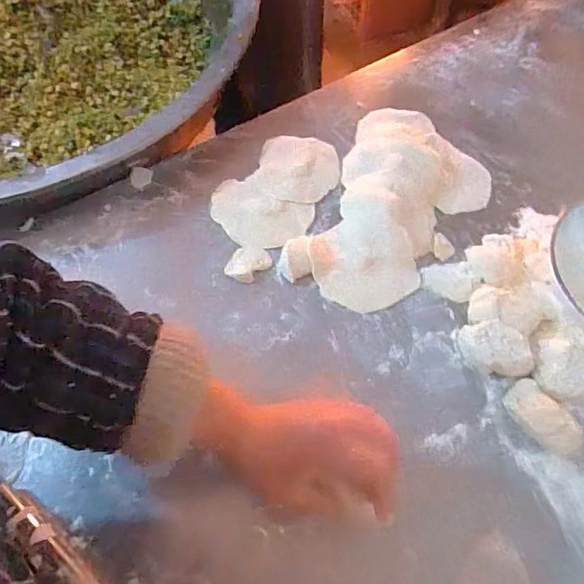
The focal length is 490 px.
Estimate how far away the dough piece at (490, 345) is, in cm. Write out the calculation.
Edges: (457, 347), (531, 347)
Real size ≈ 7.1 cm
Apparent size = 531 - 457 = 74 px
Distance = focal length · real size / apparent size = 490 · 7.1 / 74 = 47.0 cm
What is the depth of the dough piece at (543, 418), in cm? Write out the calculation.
Edges: (508, 389), (580, 451)
Real size ≈ 8.4 cm
Apparent size = √((580 - 508)² + (451 - 389)²) = 95 px
Distance = focal length · real size / apparent size = 490 · 8.4 / 95 = 43.3 cm
